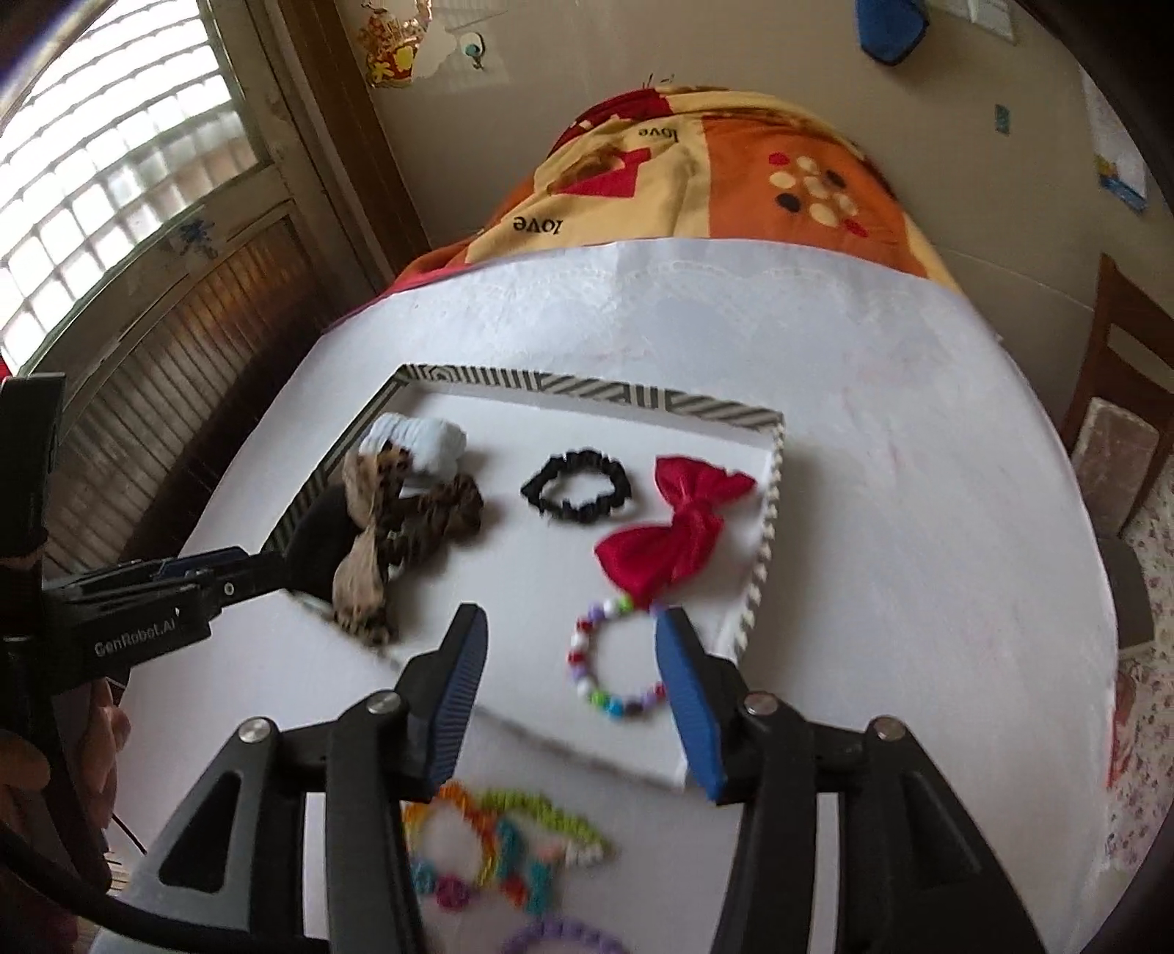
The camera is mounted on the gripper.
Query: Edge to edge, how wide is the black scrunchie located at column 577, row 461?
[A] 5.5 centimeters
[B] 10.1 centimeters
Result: A
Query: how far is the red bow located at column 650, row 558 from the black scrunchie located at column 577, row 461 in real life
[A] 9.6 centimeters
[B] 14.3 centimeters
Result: A
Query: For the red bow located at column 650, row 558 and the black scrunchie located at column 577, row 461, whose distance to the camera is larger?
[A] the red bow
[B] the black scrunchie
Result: B
